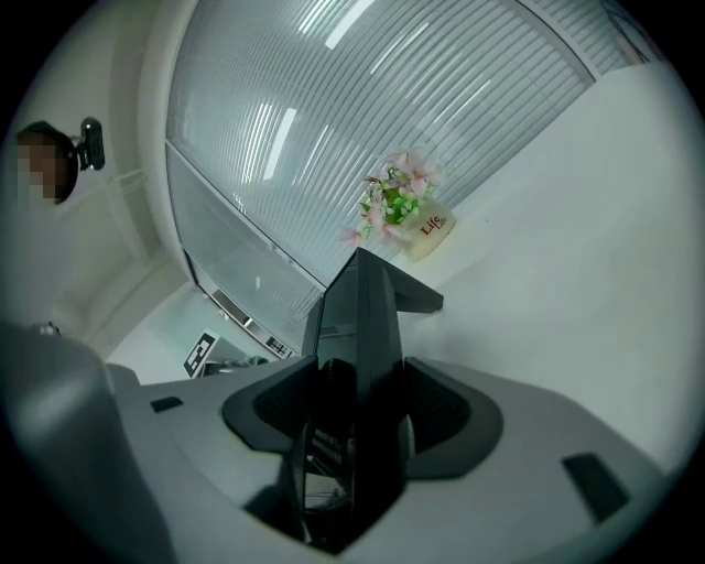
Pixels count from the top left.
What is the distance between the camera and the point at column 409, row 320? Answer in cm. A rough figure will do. approx. 19 cm
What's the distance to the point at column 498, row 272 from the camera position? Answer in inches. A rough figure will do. approx. 5 in
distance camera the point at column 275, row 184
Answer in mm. approx. 501 mm
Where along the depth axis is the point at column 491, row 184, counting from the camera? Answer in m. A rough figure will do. approx. 0.24 m
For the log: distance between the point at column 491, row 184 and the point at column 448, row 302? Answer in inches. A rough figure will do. approx. 11 in
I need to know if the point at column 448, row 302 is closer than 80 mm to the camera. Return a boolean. false
